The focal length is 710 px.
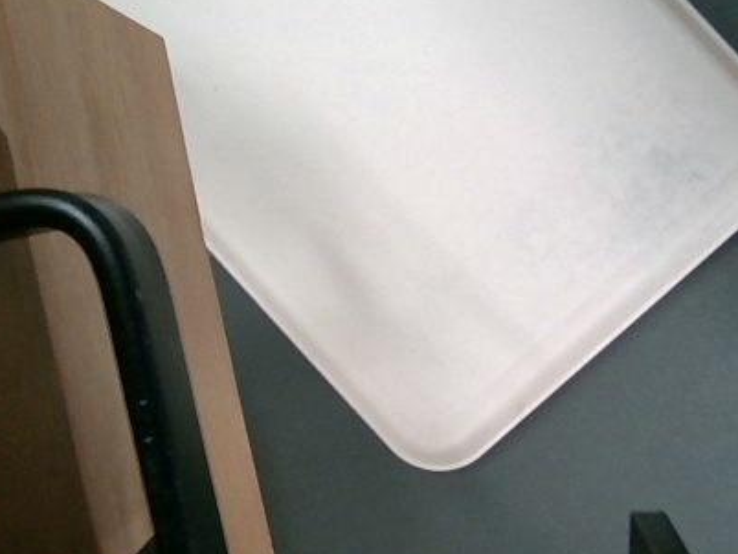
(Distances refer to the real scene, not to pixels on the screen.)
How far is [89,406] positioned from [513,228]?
0.835 feet

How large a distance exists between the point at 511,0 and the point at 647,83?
3.26 inches

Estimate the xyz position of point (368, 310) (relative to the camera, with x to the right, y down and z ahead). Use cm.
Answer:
(0.0, 1.9, 39.3)

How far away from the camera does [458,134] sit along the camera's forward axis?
375mm

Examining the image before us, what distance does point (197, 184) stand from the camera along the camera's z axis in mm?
409

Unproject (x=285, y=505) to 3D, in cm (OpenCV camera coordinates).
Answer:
(-4.7, 13.2, 41.4)

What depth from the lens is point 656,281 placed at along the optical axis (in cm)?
35.7

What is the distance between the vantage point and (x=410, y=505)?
0.398 metres

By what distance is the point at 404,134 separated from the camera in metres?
0.381

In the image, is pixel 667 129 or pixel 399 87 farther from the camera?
pixel 399 87

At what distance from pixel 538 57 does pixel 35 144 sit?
26.2 centimetres

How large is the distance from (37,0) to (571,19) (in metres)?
0.258

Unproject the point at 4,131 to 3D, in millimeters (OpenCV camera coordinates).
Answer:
(-81, -33, 168)

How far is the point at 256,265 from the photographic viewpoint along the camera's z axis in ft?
1.329

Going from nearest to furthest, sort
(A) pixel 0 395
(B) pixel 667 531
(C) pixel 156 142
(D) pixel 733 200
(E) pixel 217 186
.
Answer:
(B) pixel 667 531
(A) pixel 0 395
(C) pixel 156 142
(D) pixel 733 200
(E) pixel 217 186

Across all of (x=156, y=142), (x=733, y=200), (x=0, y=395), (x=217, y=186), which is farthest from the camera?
(x=217, y=186)

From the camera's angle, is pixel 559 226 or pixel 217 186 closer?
pixel 559 226

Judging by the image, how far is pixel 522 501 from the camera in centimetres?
38.3

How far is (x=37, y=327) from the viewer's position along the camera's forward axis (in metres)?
0.155

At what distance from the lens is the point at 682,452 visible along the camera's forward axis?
36.1 cm

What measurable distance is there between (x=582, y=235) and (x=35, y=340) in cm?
27.9

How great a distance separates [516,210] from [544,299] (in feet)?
0.165
